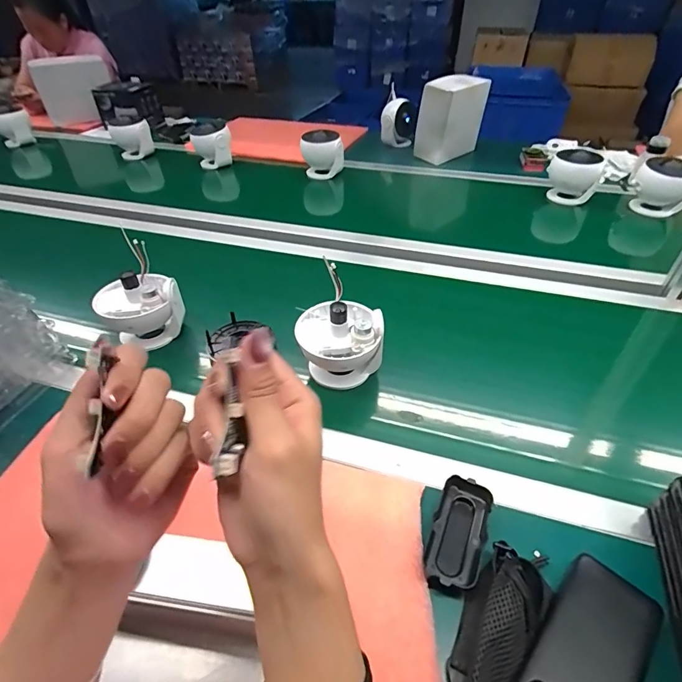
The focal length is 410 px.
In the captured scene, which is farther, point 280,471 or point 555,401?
point 555,401

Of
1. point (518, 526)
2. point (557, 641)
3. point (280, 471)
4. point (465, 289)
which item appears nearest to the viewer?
point (280, 471)

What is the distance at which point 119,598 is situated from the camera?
0.238 meters

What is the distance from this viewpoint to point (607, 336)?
847mm

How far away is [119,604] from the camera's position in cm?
24.0

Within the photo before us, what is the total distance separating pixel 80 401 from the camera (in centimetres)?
21.0

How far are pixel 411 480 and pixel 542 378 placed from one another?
625mm

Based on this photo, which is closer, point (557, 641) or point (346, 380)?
point (557, 641)

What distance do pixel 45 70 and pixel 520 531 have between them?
2130mm

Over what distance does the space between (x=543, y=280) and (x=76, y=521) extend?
846 mm

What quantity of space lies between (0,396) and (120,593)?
0.446 meters

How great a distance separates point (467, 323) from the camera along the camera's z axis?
3.002 ft

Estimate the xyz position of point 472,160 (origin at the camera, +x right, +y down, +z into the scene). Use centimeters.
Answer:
(42.2, -58.0, 132.6)

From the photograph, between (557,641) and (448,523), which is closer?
(557,641)

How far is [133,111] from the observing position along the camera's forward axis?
1.656 meters

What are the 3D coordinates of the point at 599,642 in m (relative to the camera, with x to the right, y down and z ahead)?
(0.216, 0.252, 0.345)

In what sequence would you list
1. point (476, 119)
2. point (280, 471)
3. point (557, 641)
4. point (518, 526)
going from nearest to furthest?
point (280, 471) → point (557, 641) → point (518, 526) → point (476, 119)

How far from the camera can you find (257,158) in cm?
136.7

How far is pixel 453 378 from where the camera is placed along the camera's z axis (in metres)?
1.014

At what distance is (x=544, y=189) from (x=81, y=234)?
1255 millimetres

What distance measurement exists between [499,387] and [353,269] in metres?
0.472

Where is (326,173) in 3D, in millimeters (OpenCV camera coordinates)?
(-41, -487, 1200)

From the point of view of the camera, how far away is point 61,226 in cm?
111.6
